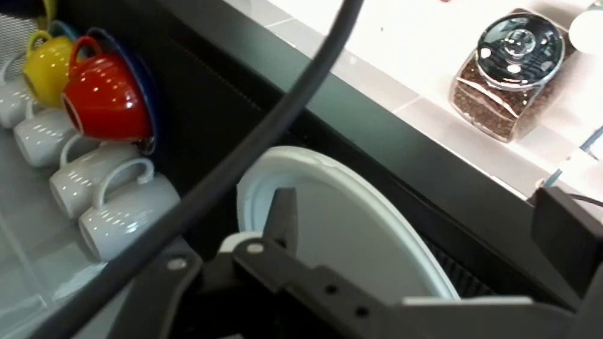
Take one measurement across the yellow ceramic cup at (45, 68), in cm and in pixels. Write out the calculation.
Real span ≈ 8.2 cm
Endpoints: (39, 103), (52, 36)
Span in pixels = √((52 − 39)² + (103 − 36)²) = 68 px
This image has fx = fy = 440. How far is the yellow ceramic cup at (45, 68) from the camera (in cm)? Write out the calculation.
Depth = focal length × real span ÷ span in pixels = 440 × 8.2 ÷ 68 = 53.1 cm
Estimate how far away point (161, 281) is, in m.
0.10
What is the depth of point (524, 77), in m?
0.68
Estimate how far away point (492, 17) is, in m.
0.86
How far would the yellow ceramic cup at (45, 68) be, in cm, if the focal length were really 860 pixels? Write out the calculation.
Depth = focal length × real span ÷ span in pixels = 860 × 8.2 ÷ 68 = 103.7 cm
